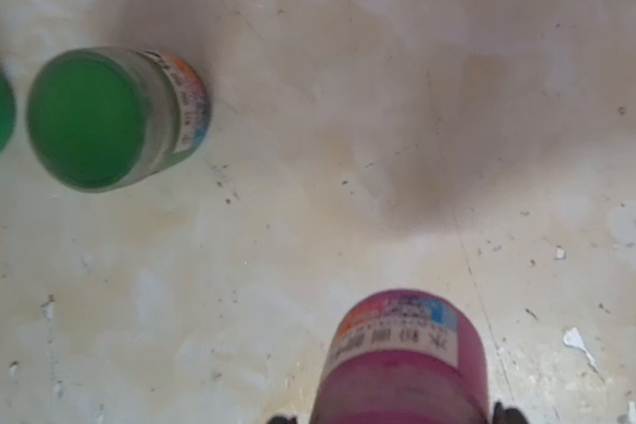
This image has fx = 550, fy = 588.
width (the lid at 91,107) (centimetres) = 3.0
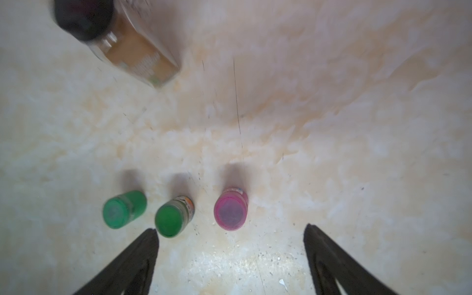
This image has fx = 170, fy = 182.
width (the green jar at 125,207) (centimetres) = 3.2
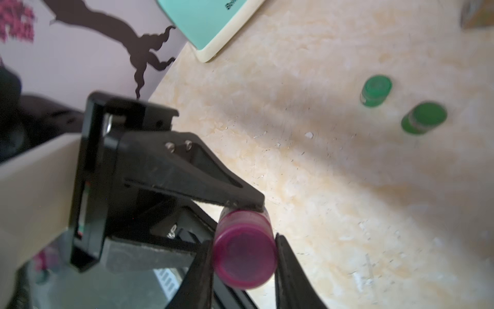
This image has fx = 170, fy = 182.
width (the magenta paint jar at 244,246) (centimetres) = 3.1
